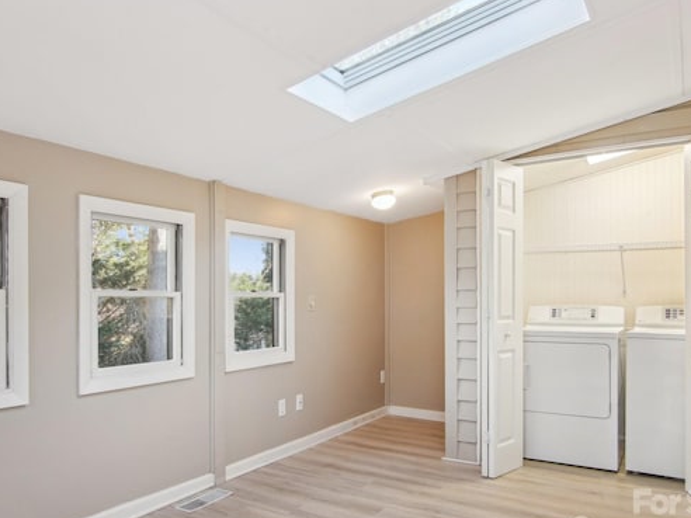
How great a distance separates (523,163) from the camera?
3970 millimetres

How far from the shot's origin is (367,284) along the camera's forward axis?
17.8ft

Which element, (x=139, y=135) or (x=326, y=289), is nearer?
(x=139, y=135)

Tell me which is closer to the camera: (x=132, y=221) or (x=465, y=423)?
(x=132, y=221)

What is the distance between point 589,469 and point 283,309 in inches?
100

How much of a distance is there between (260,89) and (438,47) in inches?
35.5

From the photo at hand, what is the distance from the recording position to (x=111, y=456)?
9.42 feet

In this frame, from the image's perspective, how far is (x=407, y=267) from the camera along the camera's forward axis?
5656mm

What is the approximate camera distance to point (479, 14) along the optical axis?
100 inches

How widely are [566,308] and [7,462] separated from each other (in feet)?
13.5

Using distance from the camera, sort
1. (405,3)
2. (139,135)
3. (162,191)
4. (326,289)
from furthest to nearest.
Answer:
(326,289) → (162,191) → (139,135) → (405,3)

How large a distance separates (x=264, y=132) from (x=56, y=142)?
1.05m

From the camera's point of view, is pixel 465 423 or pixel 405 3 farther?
pixel 465 423

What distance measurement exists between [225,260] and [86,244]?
40.4 inches

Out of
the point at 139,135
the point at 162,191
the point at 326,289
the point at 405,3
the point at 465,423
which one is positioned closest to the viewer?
the point at 405,3

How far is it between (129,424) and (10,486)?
2.22 ft

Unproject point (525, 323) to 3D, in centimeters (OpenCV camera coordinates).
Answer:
(160, 58, 483)

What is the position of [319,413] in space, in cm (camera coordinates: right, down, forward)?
(-23, 134, 463)

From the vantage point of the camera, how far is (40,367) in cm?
256

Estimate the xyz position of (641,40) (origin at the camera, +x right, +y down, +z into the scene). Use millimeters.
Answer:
(1349, -999, 2533)

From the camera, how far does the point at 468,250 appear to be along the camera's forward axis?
4.10 meters

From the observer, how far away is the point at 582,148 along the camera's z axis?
3.76 m

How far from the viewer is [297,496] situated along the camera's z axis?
3.32m
